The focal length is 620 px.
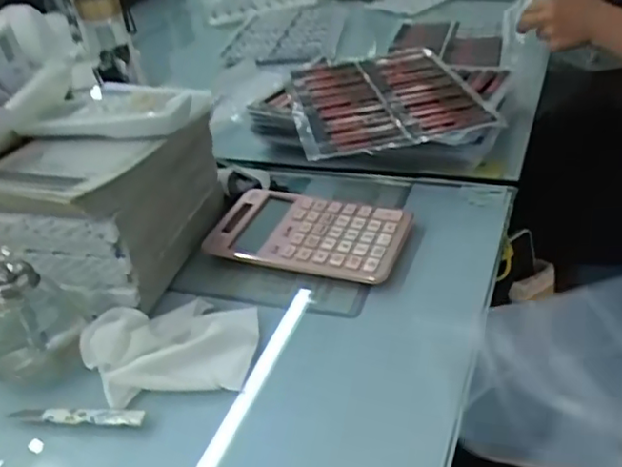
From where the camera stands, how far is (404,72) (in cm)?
75.2

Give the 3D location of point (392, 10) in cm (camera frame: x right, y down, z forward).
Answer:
(17.2, -46.6, 130.1)

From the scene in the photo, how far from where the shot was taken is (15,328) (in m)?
0.47

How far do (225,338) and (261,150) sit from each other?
30.8cm

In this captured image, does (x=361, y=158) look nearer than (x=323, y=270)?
No

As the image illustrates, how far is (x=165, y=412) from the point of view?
439mm

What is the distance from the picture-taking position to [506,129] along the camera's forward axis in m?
0.61

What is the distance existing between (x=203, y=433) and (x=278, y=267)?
0.536 ft

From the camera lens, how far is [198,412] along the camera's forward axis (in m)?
0.44

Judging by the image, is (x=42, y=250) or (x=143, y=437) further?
(x=42, y=250)

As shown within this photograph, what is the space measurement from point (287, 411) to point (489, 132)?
0.33 m

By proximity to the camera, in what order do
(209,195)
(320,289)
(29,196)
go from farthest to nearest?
1. (209,195)
2. (320,289)
3. (29,196)

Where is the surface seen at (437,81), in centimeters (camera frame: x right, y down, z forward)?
(14.6, -17.5, 71.5)

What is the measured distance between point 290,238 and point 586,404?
0.30 meters

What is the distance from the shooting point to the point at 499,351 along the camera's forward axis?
1.300 feet

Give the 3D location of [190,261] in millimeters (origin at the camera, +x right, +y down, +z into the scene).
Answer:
(-110, 26, 569)

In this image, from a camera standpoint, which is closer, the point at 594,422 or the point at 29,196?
the point at 594,422

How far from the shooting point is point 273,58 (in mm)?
1061

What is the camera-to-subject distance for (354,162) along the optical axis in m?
0.67

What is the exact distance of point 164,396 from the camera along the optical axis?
445 millimetres

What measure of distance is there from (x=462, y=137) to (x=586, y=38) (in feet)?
1.34

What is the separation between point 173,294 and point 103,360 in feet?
0.37

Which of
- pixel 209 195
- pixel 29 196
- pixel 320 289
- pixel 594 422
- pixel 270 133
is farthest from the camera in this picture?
pixel 270 133
